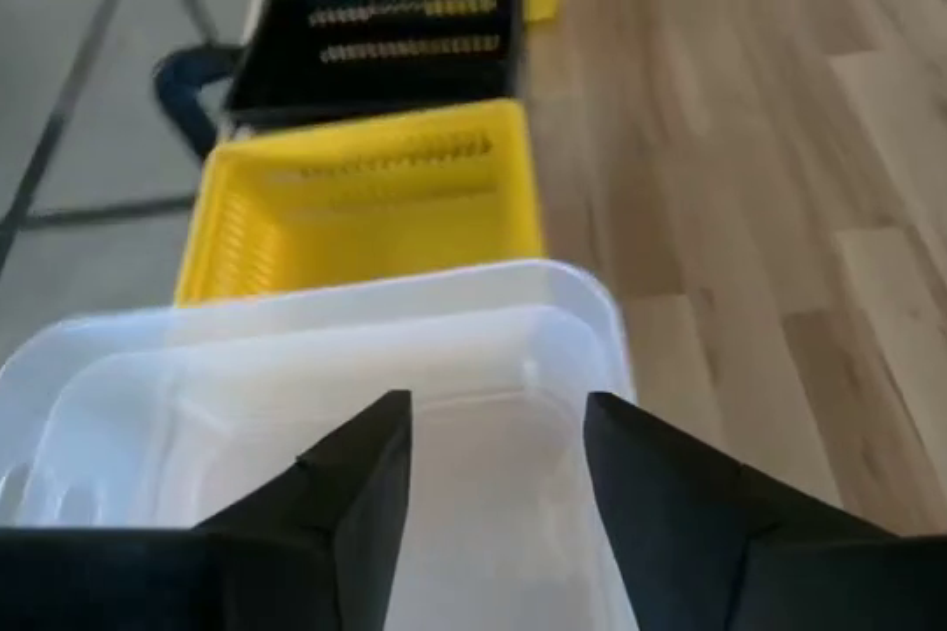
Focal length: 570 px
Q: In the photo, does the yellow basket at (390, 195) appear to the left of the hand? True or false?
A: true
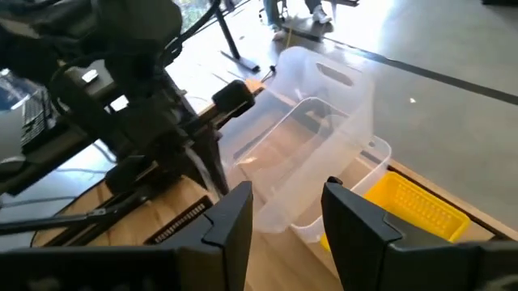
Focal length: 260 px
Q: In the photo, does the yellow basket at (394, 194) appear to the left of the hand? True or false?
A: false
